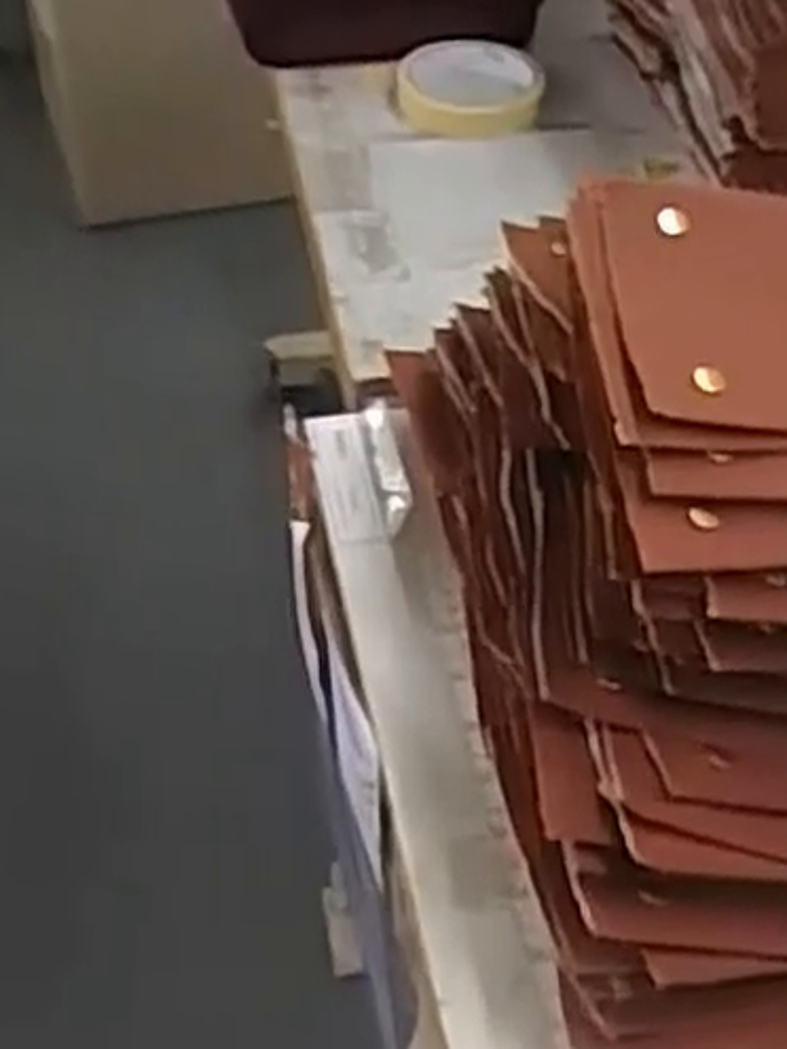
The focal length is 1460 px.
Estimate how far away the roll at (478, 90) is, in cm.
91.3
